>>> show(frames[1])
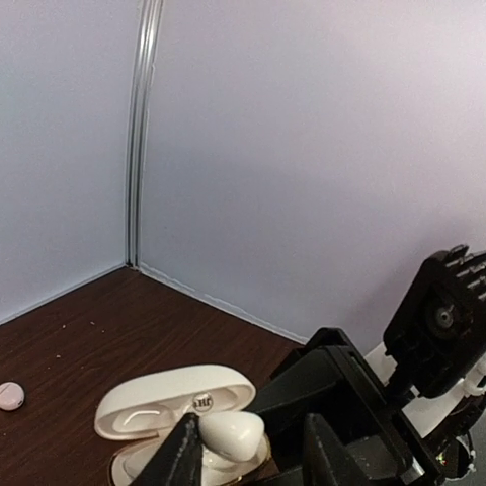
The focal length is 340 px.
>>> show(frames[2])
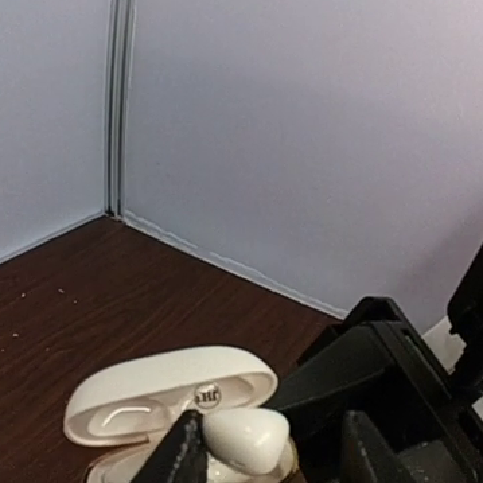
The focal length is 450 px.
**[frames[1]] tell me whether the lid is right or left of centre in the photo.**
left

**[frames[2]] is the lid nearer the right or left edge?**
left

